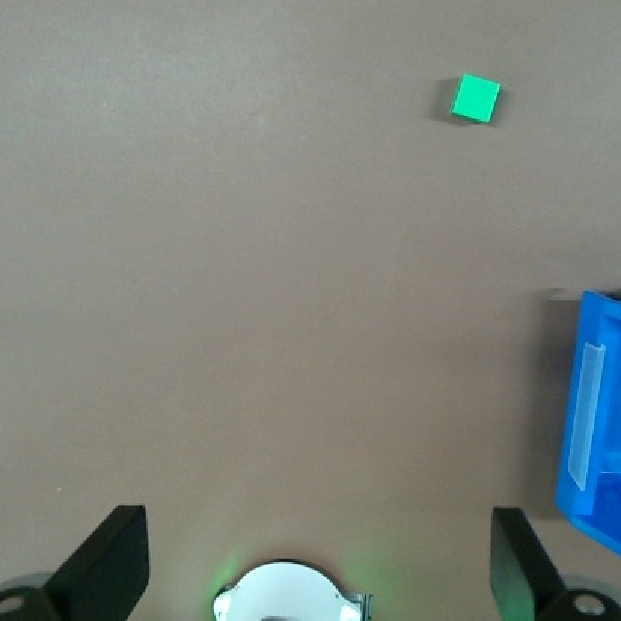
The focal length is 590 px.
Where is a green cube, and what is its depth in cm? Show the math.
Pixel: (475, 100)
Opposite edges: (470, 117), (481, 79)
Apparent size = √((481 − 470)² + (117 − 79)²) = 40 px
Real size ≈ 3.6 cm
Depth = focal length × real size / apparent size = 590 × 3.6 / 40 = 53.1 cm
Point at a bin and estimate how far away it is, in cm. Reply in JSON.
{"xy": [593, 409], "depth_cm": 57.4}
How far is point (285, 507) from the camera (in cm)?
70.7
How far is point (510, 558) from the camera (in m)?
0.130
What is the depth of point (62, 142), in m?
0.597
